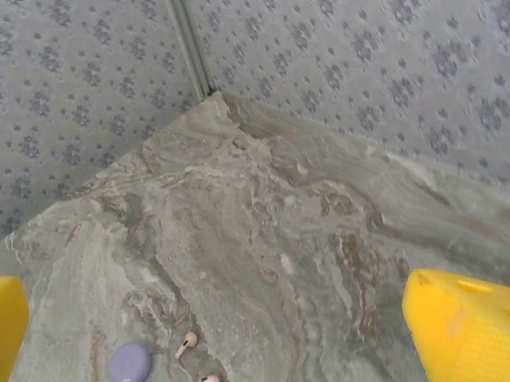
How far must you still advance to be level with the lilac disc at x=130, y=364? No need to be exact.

It's 9 in.

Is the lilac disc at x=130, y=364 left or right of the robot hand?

Easy: left.

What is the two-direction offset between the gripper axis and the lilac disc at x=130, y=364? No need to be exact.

Shift 4 in left and 13 in down.

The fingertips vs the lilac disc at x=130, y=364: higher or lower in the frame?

The fingertips are higher in the frame.

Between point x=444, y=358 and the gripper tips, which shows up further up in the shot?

In the shot, the gripper tips appear further up.

